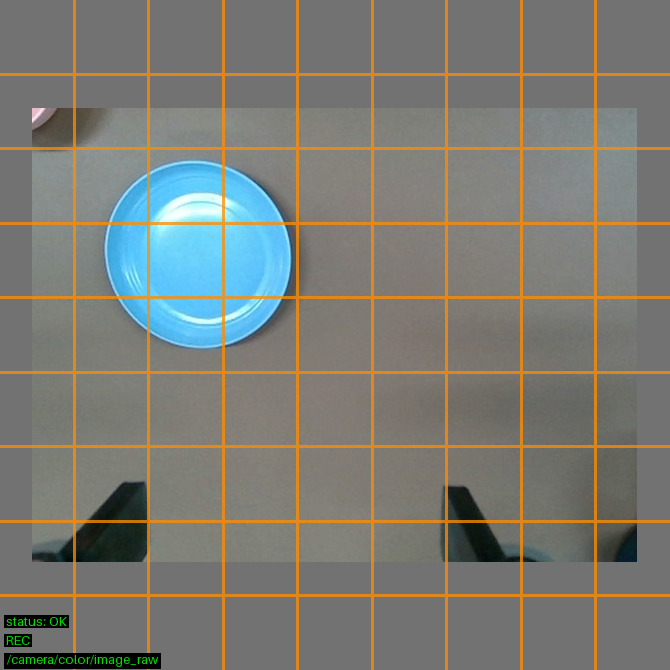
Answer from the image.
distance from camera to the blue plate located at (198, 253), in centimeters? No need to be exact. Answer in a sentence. The blue plate located at (198, 253) has a depth from the camera of 55 centimeters.
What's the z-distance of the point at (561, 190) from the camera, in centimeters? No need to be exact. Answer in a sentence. Along the camera's viewing axis, the point at (561, 190) is 53 centimeters out.
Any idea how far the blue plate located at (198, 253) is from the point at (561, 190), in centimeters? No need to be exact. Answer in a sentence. The point at (561, 190) lies at a distance from the blue plate located at (198, 253) of about 40 centimeters.
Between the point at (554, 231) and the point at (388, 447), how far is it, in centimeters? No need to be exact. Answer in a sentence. Taking depth into account, the point at (388, 447) and the point at (554, 231) are 31 centimeters apart.
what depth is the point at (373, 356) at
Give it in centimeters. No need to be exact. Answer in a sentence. Looking through the camera, the point at (373, 356) is about 58 centimeters away.
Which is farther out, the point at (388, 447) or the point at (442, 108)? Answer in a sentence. Of the point at (388, 447) and the point at (442, 108), the more remote from the camera is the point at (388, 447).
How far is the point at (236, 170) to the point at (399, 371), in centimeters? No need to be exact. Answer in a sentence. The direct distance between the point at (236, 170) and the point at (399, 371) works out to 29 centimeters.
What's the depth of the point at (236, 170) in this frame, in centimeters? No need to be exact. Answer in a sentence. The camera is separated from the point at (236, 170) by 53 centimeters.
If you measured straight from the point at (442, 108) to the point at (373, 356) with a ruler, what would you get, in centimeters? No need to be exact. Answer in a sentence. Going straight from the point at (442, 108) to the point at (373, 356) covers 28 centimeters.
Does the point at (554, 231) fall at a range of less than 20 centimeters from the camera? no
